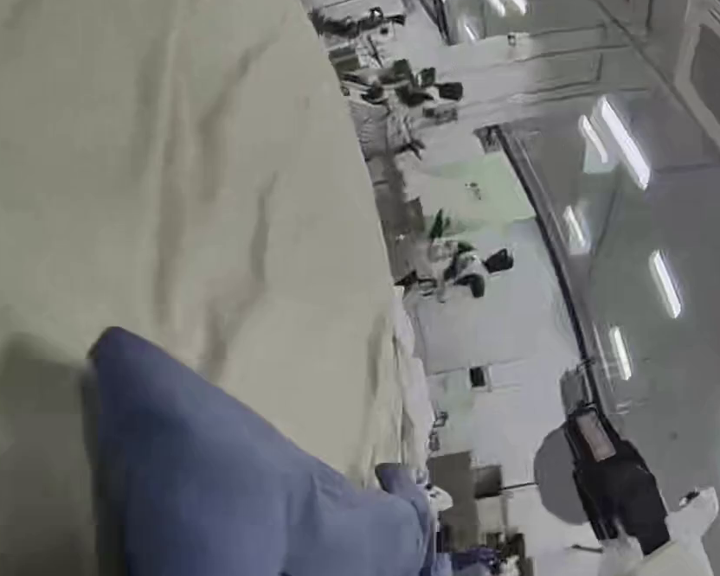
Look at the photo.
The range from the camera to pixel (477, 56) is 6.72 m.
The distance from pixel (457, 107) to pixel (524, 48) is 1.40 m.
From the viewpoint of this photo, pixel (472, 65) is 6.68 m away.
From the camera's viewpoint, the closer of pixel (457, 107) and pixel (394, 89) is pixel (394, 89).
